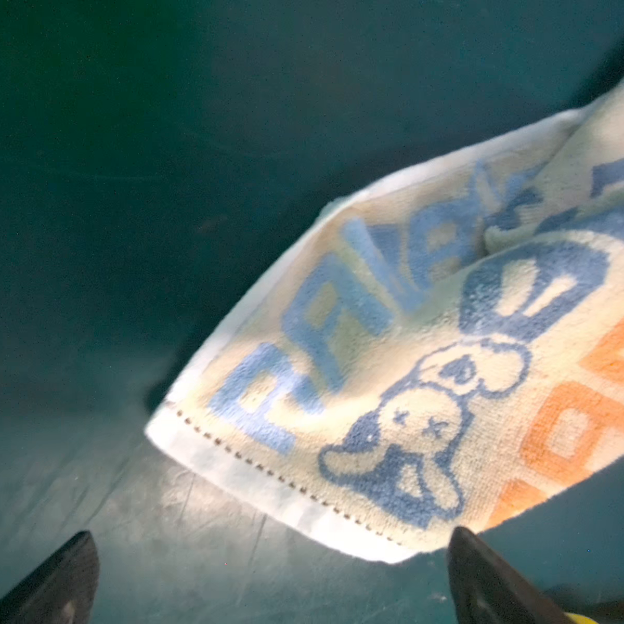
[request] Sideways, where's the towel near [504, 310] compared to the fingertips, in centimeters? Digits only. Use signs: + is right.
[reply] +9.1
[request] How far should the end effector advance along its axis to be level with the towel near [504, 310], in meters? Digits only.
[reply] 0.060
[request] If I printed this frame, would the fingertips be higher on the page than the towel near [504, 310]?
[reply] no
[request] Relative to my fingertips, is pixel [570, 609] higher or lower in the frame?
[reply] lower
